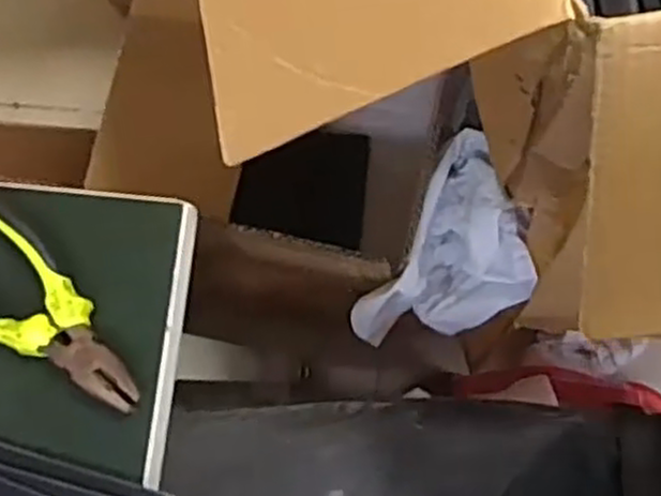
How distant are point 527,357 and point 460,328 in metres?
0.43

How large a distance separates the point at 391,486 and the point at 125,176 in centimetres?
45.7

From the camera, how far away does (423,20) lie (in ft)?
1.14

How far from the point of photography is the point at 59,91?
1.42 m

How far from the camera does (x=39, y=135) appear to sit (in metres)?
1.46

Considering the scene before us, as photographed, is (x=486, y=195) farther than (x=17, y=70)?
No

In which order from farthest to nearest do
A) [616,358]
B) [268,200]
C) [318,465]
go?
[616,358] → [268,200] → [318,465]

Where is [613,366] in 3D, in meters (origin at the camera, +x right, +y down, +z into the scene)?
(0.383, 0.161, 1.060)

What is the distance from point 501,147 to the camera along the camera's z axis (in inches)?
21.66

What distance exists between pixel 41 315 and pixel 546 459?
32.0 cm

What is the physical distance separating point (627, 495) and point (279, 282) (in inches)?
19.73

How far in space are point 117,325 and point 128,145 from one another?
16.72 inches

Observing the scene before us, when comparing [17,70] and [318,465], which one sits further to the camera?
[17,70]

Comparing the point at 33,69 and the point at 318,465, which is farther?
the point at 33,69

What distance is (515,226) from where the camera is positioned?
660 millimetres

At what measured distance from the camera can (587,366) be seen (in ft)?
3.50

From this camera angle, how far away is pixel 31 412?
0.46 metres

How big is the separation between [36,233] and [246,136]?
0.14 meters

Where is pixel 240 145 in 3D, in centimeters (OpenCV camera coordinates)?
(-4.6, -5.2, 41.6)

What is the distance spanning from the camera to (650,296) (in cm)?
40.4

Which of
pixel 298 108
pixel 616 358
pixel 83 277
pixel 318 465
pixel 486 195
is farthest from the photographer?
pixel 616 358

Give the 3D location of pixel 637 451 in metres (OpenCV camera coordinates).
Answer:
(0.194, 0.128, 0.491)

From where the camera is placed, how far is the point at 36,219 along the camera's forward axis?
18.09 inches
